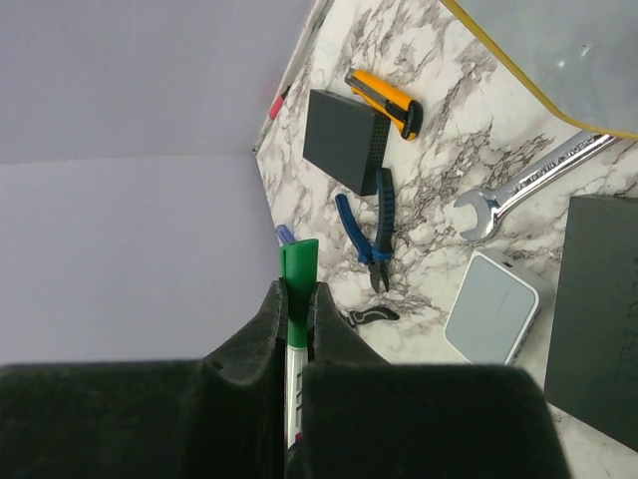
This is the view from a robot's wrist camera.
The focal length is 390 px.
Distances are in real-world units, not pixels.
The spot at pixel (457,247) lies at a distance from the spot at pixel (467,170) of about 8 centimetres.
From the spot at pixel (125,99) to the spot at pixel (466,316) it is 61 centimetres.
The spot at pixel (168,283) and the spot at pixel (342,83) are 46 centimetres apart.
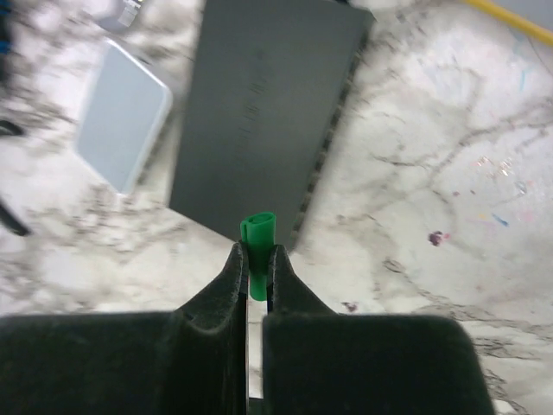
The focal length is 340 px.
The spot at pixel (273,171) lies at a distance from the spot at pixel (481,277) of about 14 centimetres.
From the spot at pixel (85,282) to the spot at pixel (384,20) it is 37 centimetres.
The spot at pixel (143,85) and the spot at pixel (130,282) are 20 centimetres apart.
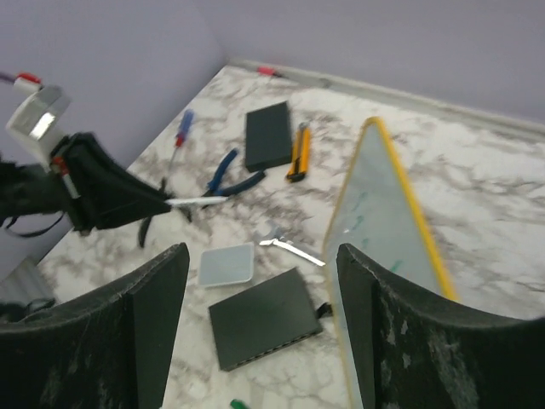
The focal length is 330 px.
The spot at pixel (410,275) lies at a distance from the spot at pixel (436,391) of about 20 centimetres.
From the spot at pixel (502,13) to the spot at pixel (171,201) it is 51 centimetres.
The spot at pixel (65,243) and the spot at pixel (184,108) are 47 centimetres apart.
